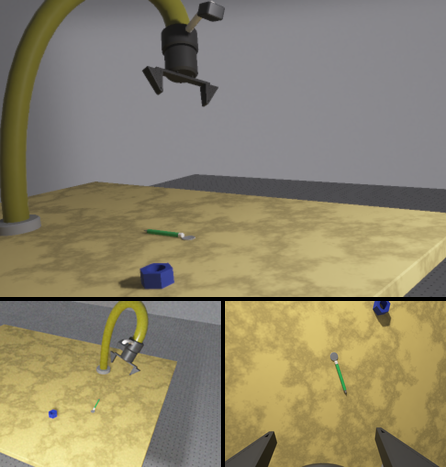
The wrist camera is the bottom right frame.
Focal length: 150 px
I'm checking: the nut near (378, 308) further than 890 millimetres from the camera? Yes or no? No
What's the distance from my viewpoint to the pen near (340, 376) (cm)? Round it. The depth is 38 centimetres.
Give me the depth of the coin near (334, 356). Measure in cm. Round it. Depth: 38 centimetres.
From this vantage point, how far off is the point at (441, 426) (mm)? It's about 517 millimetres away.
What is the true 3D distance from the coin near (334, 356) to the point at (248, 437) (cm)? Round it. About 28 centimetres.
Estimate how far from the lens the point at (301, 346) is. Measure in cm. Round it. The point at (301, 346) sits about 36 centimetres away.
